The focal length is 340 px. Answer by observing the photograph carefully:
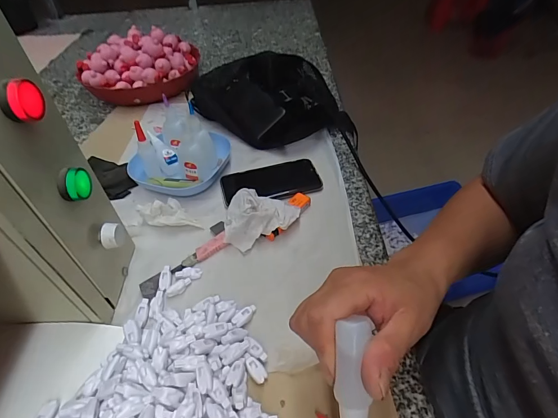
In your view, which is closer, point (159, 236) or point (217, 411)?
point (217, 411)

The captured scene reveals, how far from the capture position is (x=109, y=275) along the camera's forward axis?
1.191 ft

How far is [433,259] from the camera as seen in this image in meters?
0.275

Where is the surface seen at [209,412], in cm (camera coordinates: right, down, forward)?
(-5.4, 16.1, 26.6)

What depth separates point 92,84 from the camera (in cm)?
64.7

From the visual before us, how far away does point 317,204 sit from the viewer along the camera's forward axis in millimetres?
459

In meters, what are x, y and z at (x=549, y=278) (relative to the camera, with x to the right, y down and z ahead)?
(0.185, 0.047, 0.235)

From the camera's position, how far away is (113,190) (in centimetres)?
49.5

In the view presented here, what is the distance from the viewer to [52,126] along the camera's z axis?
0.281 meters

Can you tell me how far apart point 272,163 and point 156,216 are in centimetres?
18.4

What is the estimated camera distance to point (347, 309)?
0.690ft

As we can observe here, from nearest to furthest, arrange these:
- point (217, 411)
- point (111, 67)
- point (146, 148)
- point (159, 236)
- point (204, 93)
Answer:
point (217, 411)
point (159, 236)
point (146, 148)
point (204, 93)
point (111, 67)

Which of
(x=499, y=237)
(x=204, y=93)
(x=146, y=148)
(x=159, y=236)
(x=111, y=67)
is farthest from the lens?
(x=111, y=67)

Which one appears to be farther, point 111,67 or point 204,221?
point 111,67

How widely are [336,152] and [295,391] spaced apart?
0.351 m

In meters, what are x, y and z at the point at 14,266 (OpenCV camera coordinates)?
(-0.208, 0.046, 0.265)

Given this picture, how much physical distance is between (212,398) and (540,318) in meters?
0.250

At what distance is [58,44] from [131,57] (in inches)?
20.59

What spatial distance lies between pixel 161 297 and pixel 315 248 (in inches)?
7.11

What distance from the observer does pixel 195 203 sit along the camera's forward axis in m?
0.469

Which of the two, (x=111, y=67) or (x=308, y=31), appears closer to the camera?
(x=111, y=67)

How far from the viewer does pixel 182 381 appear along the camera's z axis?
27.9cm

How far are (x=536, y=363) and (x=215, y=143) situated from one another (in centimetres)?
45.4
